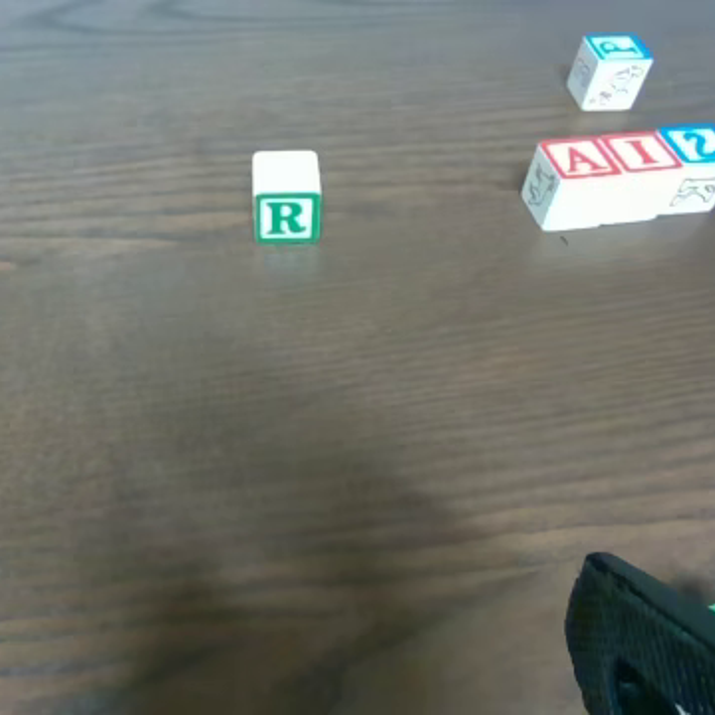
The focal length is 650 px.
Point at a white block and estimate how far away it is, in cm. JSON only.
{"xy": [712, 157], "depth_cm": 29.3}
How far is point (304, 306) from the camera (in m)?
0.280
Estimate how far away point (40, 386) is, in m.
0.256
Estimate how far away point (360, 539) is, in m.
0.216
